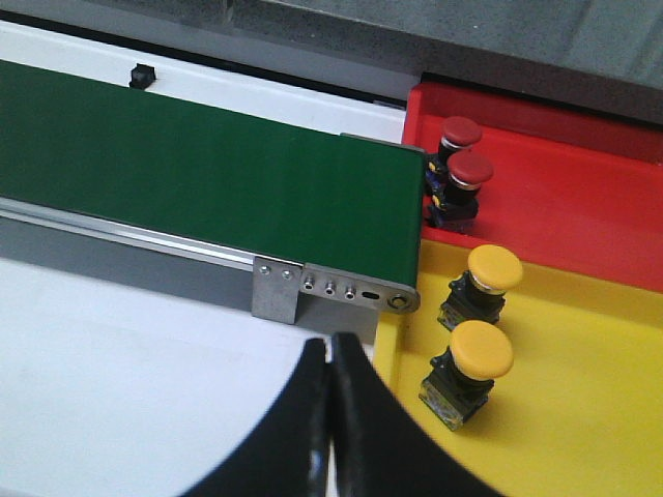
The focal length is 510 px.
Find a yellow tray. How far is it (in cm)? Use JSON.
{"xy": [570, 425], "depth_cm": 35.9}
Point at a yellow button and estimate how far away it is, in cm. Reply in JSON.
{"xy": [482, 351], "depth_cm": 30.2}
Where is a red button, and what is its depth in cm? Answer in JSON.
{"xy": [461, 132], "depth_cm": 45.6}
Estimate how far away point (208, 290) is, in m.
0.40
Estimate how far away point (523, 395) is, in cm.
37.1
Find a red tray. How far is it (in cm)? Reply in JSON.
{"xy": [572, 199], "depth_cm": 52.9}
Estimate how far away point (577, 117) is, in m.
0.57
